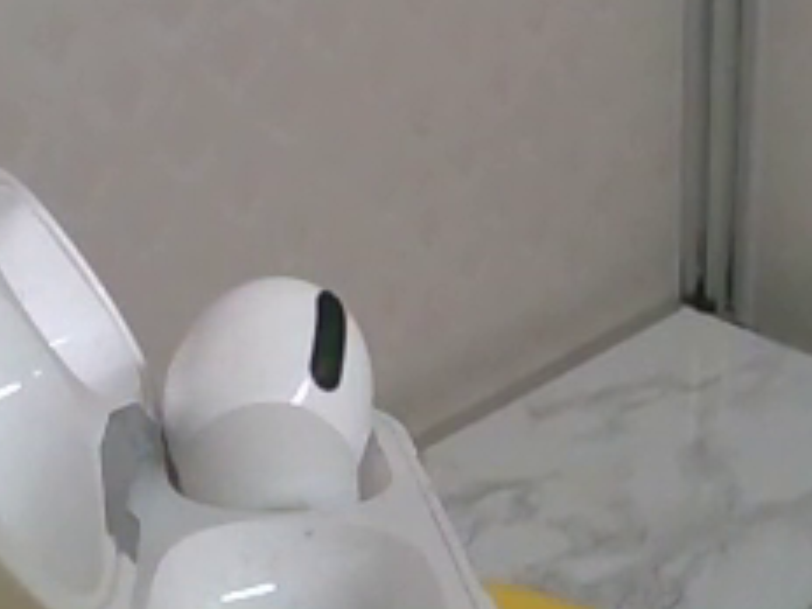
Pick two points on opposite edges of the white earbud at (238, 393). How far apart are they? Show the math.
Actual span ≈ 1.4 cm
Endpoints: (162, 393), (369, 393)
Apparent span = 369 - 162 = 207 px
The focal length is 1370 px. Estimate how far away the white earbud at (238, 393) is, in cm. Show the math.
Depth = focal length · actual span / apparent span = 1370 · 1.4 / 207 = 9.3 cm
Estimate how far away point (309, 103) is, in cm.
72.3
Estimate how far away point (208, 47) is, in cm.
67.2
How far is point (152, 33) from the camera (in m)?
0.649
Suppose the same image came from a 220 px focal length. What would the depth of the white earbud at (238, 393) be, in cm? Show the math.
Depth = focal length · actual span / apparent span = 220 · 1.4 / 207 = 1.5 cm
